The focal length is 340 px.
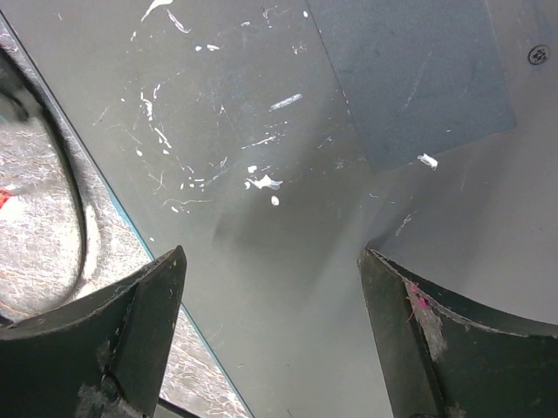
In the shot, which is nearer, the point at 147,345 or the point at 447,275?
the point at 147,345

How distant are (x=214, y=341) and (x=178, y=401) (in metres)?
0.148

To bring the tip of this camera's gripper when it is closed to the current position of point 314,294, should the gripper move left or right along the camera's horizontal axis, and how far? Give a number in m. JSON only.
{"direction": "right", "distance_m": 0.021}

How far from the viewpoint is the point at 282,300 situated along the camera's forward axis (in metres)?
0.177

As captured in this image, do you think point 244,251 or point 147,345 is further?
point 244,251

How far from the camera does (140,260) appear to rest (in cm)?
24.7

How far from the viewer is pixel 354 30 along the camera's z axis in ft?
0.400

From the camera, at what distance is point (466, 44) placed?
0.383 feet

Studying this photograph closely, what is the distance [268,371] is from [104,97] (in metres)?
0.171

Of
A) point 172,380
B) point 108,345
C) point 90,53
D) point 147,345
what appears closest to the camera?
point 108,345

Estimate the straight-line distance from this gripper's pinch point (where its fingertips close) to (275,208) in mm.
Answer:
23

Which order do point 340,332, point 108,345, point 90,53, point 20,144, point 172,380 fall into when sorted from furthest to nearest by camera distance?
point 172,380 → point 20,144 → point 340,332 → point 90,53 → point 108,345

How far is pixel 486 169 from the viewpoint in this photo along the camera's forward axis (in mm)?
131

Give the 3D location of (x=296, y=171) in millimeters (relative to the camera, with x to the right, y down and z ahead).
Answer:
(8, -17, 148)

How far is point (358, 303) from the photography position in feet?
0.552

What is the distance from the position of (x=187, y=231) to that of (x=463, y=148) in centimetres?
12.9

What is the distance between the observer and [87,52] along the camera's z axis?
14.7cm

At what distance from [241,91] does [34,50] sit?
0.099 meters

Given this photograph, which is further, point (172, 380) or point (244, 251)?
point (172, 380)

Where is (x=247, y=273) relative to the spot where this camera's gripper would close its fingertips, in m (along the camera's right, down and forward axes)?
(-0.013, 0.012, 0.026)

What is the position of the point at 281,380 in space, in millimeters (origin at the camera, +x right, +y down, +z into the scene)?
(2, 102, 202)

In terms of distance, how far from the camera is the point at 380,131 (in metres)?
0.134

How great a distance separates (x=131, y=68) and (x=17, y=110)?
115 mm

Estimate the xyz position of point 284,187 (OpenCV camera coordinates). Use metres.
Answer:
(0.003, -0.010, 0.152)

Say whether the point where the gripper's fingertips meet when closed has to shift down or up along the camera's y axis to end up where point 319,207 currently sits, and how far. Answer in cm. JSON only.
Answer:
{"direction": "up", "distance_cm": 2.2}

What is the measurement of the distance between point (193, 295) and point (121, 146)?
0.286ft

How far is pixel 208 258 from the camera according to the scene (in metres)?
0.177
